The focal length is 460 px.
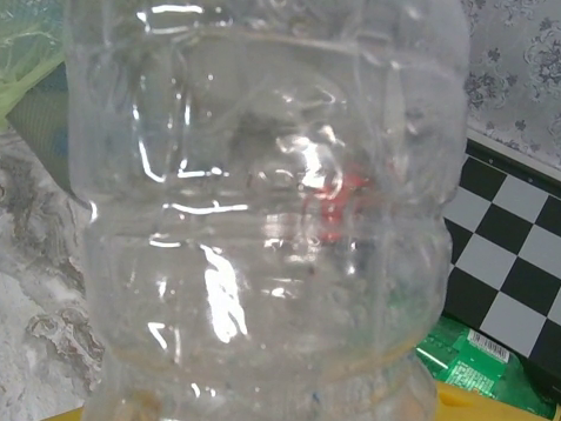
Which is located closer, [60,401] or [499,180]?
[60,401]

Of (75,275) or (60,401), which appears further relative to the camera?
(75,275)

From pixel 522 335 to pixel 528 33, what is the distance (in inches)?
11.15

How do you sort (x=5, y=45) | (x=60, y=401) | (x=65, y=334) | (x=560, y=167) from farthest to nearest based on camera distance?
1. (x=560, y=167)
2. (x=65, y=334)
3. (x=60, y=401)
4. (x=5, y=45)

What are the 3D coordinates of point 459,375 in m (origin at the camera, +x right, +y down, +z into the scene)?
(0.127, 0.118, 0.324)

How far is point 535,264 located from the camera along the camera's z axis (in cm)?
39.2

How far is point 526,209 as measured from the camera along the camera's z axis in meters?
0.422

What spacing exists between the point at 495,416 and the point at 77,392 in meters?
0.379

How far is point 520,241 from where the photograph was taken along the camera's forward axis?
1.324 ft

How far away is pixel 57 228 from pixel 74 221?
1.9 cm

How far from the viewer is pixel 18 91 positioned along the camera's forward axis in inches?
11.74

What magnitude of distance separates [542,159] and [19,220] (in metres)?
0.573

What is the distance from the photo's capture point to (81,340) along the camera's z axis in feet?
1.294

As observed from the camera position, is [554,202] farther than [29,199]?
No

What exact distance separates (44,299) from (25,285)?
1.03 inches

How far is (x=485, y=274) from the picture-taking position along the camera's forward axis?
15.20 inches

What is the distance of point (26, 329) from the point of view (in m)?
0.399

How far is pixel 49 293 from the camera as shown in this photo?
0.419 metres

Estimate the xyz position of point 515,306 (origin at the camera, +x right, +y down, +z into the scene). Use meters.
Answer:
(0.190, 0.078, 0.371)

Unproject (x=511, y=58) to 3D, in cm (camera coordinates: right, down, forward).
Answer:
(23.1, -15.3, 47.2)

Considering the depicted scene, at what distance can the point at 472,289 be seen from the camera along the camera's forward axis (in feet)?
1.243

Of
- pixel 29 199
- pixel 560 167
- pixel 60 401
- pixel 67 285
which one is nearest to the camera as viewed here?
pixel 60 401

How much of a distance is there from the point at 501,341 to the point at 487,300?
0.113 ft
